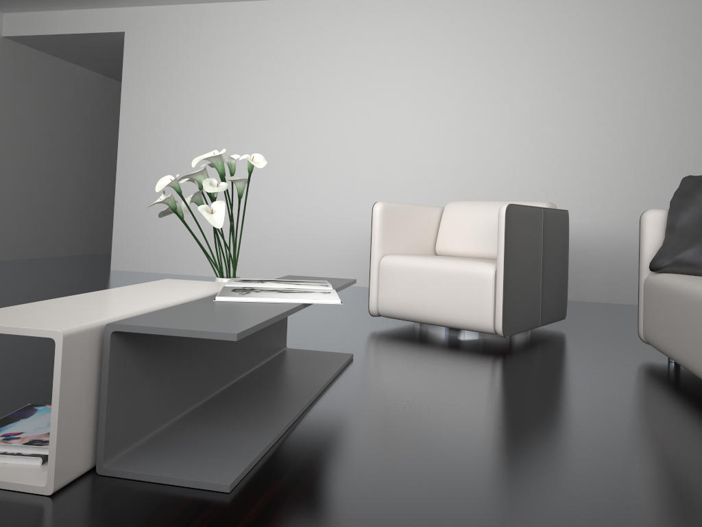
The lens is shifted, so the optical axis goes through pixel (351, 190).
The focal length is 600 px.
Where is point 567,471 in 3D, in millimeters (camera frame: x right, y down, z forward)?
(497, 641, 1382)

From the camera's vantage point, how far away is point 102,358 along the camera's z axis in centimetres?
127

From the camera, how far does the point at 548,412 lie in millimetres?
1818

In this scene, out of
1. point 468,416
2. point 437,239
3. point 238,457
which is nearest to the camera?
point 238,457

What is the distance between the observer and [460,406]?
1.84 m

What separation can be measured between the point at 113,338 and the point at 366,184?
391 cm

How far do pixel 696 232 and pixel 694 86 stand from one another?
2542 millimetres

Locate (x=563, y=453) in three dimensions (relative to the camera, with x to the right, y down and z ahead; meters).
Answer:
(0.52, 0.65, 1.49)

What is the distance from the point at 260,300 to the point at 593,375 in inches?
54.9

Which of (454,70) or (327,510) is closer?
(327,510)

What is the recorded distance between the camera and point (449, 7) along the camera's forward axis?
199 inches

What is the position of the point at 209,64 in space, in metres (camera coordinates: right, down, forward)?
(-1.30, -1.16, 5.53)

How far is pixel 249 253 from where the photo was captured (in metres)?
5.34

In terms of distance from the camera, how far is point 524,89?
16.0ft

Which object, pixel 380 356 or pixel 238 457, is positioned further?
pixel 380 356

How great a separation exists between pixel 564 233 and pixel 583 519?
7.68 feet

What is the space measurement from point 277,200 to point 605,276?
275cm

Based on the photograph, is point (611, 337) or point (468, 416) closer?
point (468, 416)

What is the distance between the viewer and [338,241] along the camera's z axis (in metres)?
5.15

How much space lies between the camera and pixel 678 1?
4635mm

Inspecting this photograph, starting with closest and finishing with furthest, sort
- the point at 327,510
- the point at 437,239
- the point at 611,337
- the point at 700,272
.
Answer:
the point at 327,510 < the point at 700,272 < the point at 611,337 < the point at 437,239

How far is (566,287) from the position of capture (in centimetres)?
337

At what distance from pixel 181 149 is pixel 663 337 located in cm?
434
